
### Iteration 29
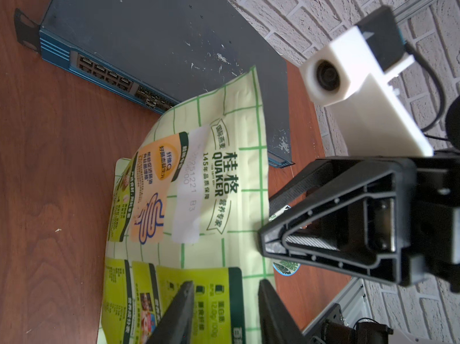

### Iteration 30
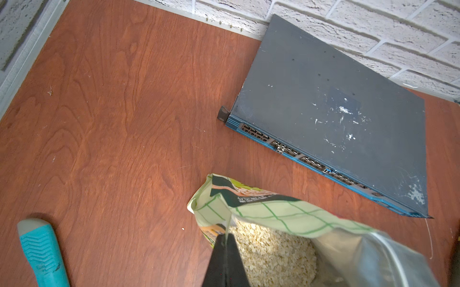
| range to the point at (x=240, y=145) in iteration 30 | 327 mm |
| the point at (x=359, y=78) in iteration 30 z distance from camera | 383 mm |
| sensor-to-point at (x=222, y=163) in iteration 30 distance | 310 mm |
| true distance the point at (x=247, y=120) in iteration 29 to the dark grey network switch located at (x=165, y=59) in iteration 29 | 228 mm |
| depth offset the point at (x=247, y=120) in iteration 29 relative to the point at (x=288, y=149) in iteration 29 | -330 mm |
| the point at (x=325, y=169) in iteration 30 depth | 315 mm |
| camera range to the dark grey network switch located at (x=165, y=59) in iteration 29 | 282 mm |
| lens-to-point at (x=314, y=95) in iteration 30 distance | 344 mm |
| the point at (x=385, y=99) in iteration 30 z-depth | 381 mm |
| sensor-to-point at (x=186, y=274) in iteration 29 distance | 112 mm |
